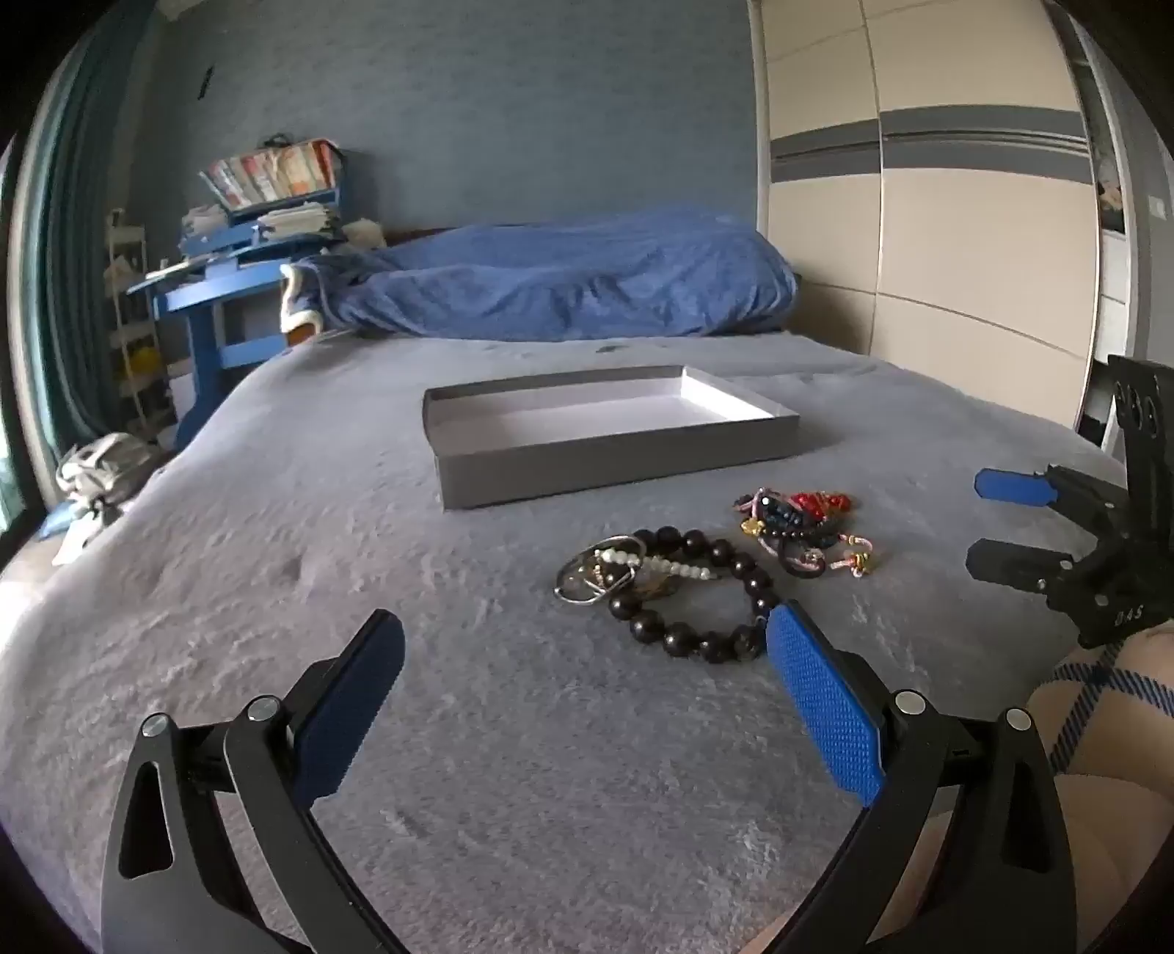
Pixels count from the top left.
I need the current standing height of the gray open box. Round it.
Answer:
I'd say 4 cm.
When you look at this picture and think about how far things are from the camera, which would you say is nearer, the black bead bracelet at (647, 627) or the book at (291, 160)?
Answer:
Looks like the black bead bracelet.
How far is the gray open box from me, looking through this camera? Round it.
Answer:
I'd estimate 39 cm.
